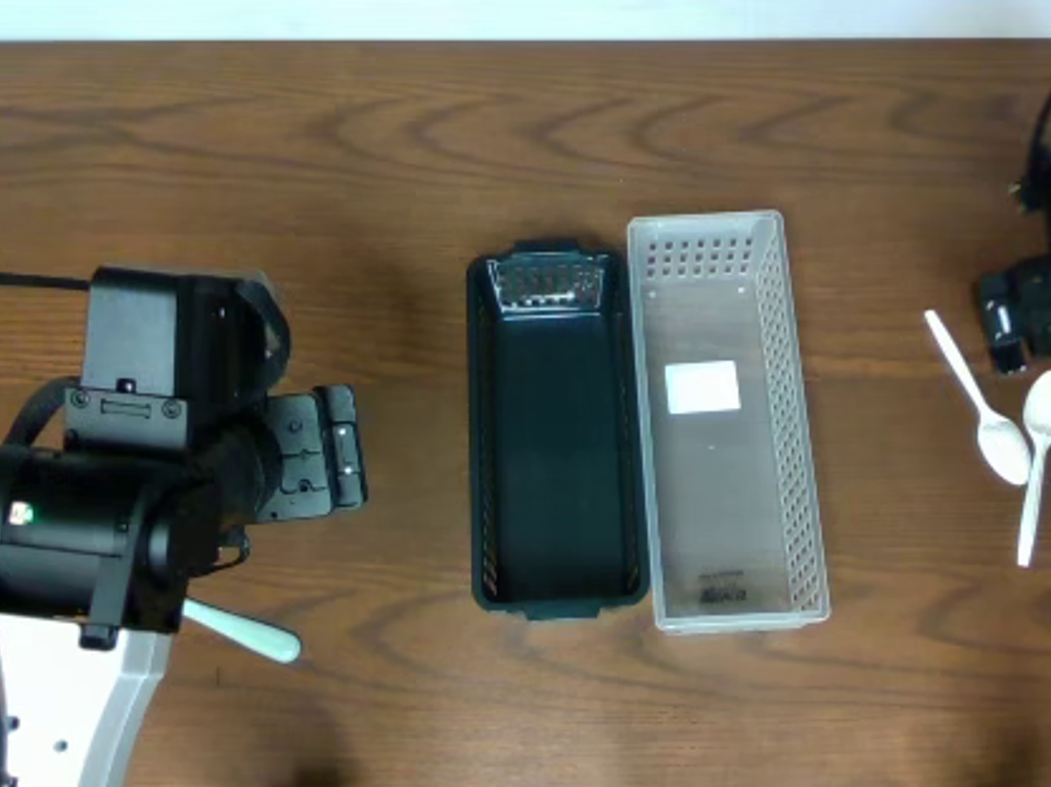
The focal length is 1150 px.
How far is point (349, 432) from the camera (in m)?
0.606
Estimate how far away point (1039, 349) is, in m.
0.731
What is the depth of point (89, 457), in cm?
42.7
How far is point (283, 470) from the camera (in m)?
0.590
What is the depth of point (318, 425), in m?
0.586
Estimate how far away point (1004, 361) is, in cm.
75.9
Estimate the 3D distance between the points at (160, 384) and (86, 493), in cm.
6.3
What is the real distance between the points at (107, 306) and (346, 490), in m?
0.185
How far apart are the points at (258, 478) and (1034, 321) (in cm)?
49.0
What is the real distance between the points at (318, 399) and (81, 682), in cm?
21.8
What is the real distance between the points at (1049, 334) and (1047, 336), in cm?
0.2
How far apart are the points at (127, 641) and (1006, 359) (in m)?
0.579
